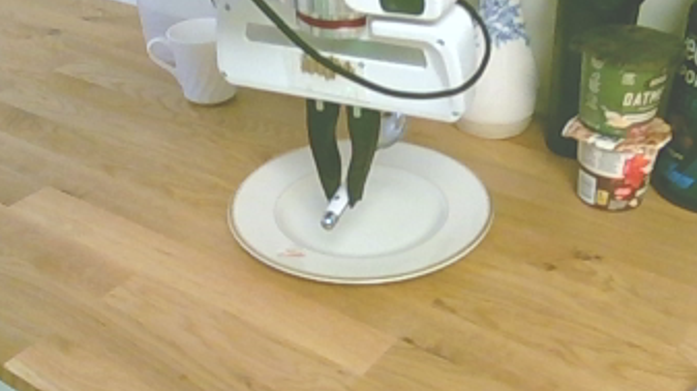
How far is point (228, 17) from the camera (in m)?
0.596
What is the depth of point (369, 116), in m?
0.611
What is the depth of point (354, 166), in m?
0.644
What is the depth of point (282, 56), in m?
0.599
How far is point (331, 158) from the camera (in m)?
0.648
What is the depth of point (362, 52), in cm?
57.5
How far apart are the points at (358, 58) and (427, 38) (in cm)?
6.0
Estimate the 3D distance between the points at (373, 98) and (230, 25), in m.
0.119
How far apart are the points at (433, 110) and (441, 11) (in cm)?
7.5
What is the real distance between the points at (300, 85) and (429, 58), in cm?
10.7
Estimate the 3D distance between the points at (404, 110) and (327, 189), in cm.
11.1
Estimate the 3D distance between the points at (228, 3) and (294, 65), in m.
0.064
